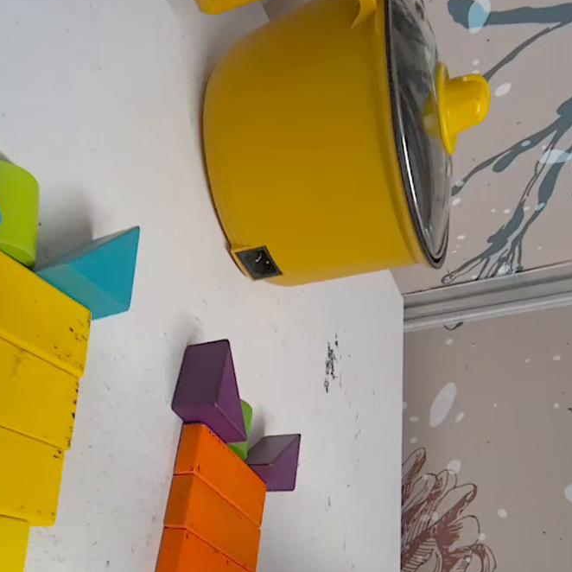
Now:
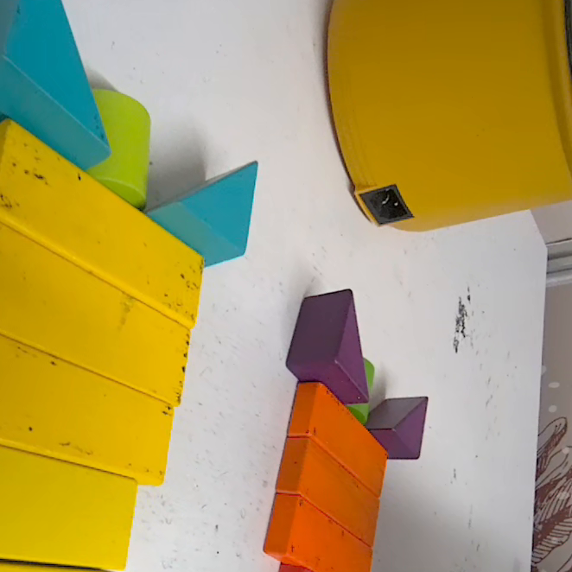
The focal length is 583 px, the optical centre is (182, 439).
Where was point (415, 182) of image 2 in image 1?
[281, 245]
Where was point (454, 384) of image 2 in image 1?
[326, 421]
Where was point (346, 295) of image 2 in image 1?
[223, 344]
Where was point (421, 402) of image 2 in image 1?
[295, 438]
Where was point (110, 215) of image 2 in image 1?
[0, 274]
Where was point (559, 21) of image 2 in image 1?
[388, 123]
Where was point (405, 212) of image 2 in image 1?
[275, 270]
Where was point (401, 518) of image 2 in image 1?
[281, 546]
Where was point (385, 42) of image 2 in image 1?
[252, 124]
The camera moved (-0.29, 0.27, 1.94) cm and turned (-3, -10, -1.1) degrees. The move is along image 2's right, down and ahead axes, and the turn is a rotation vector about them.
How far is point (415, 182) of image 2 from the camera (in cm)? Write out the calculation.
In image 1: (281, 245)
Lens distortion: small, but non-square pixels can throw off triangulation
Estimated depth ≈ 33.2 cm
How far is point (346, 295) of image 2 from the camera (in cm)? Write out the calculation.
In image 1: (223, 344)
Lens distortion: small, but non-square pixels can throw off triangulation
Estimated depth ≈ 30.0 cm
